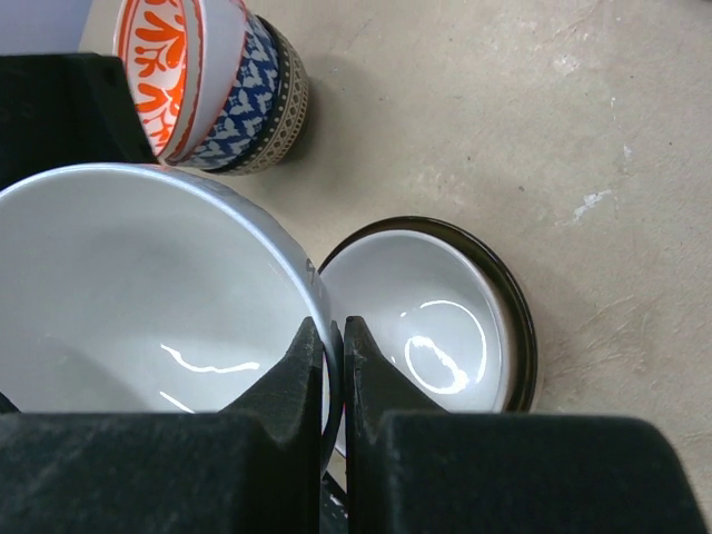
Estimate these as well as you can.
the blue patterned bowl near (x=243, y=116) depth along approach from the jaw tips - 17.6 cm
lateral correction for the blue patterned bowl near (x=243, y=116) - left
